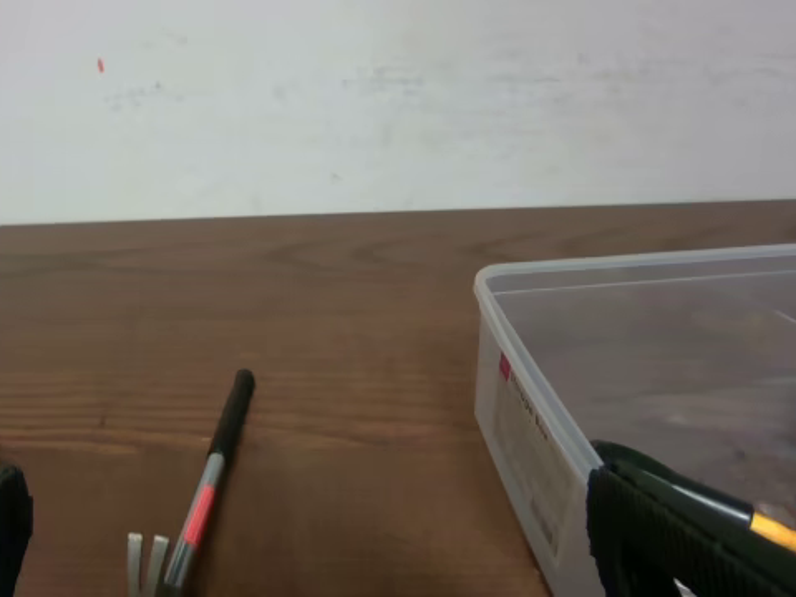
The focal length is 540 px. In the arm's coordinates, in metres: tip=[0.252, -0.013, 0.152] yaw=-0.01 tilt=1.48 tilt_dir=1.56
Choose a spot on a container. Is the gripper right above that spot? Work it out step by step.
Container: at (669, 354)
Where the gripper would land: below the image
Gap right in the image ≈ 0.230 m
Gap up in the image ≈ 0.225 m
Image right, in the arm's axes = (cos(yaw), sin(yaw)) = (cos(-0.01), sin(-0.01)) = (1.000, -0.010)
Image up, in the arm's axes = (-sin(yaw), cos(yaw)) = (0.010, 1.000)
Move = gap right · image right + gap up · image up = 0.230 · (1.000, -0.010) + 0.225 · (0.010, 1.000) = (0.232, 0.223) m
Goal = tip + move = (0.252, -0.013) + (0.232, 0.223) = (0.484, 0.210) m
Length of the move = √(0.232² + 0.223²) = 0.322 m
Lined up (within 0.02 m)? 0.322 ≥ 0.02, so no
